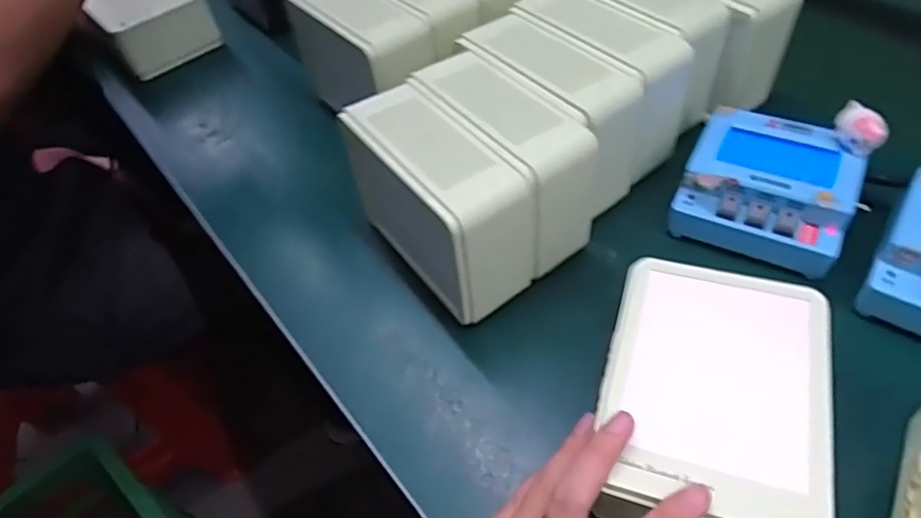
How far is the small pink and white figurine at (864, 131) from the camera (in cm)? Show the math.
Endpoints: (839, 111), (881, 146)
Physical size ≈ 3.5 cm
Size in pixels = sqrt((881 - 839)^2 + (146 - 111)^2) = 55 px
Focal length ≈ 590 px
Distance = focal length * physical size / size in pixels = 590 * 3.5 / 55 = 37.5 cm
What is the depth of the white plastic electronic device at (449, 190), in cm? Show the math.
Endpoints: (363, 101), (528, 286)
Physical size ≈ 16.5 cm
Size in pixels = sqrt((528 - 363)^2 + (286 - 101)^2) = 248 px
Distance = focal length * physical size / size in pixels = 590 * 16.5 / 248 = 39.3 cm
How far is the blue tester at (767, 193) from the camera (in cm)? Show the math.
Endpoints: (686, 161), (854, 214)
Physical size ≈ 12.0 cm
Size in pixels = sqrt((854 - 686)^2 + (214 - 161)^2) = 176 px
Distance = focal length * physical size / size in pixels = 590 * 12.0 / 176 = 40.2 cm
